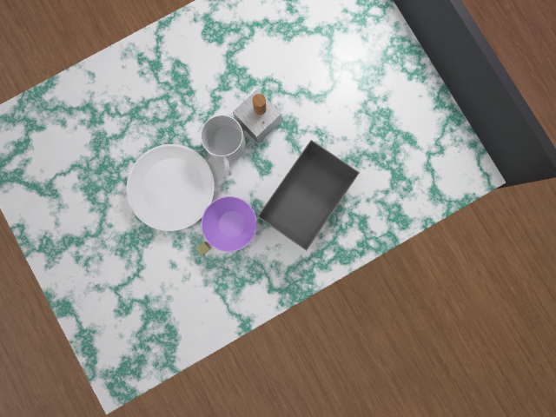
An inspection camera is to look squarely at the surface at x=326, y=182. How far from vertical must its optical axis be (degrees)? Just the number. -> 0
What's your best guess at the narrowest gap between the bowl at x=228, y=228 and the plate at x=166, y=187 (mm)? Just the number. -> 10
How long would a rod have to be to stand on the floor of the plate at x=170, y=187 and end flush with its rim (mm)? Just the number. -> 18
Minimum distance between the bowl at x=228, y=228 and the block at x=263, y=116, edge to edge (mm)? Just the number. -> 137
